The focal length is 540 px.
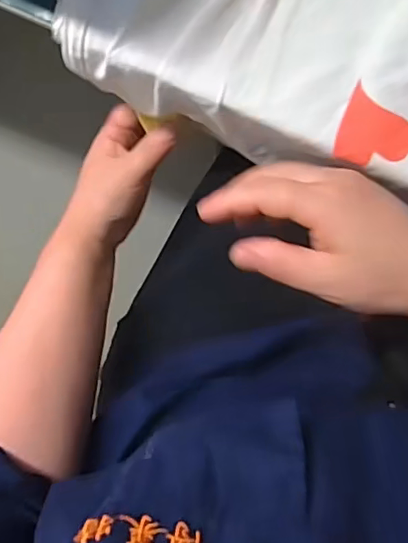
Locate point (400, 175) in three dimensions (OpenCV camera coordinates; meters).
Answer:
(0.110, -0.055, 0.297)

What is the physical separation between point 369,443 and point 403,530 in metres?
0.040

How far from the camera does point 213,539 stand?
212mm

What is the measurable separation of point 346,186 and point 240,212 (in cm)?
5.7

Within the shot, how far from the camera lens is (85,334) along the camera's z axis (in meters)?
0.401

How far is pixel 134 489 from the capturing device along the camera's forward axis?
0.222 m

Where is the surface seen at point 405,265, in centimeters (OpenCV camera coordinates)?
(9.8, -0.5, 26.6)

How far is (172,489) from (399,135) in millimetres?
209

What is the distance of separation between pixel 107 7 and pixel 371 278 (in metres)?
0.200

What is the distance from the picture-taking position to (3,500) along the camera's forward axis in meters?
0.310

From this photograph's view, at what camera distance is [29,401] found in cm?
36.2

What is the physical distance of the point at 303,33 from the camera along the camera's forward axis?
28.3 centimetres

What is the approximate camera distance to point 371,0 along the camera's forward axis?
27.8 cm

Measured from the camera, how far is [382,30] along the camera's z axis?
0.280 metres

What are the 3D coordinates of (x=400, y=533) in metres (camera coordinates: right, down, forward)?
(0.075, 0.097, 0.227)

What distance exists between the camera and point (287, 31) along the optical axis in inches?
11.15

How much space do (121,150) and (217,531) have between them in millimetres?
279

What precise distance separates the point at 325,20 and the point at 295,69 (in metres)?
0.032
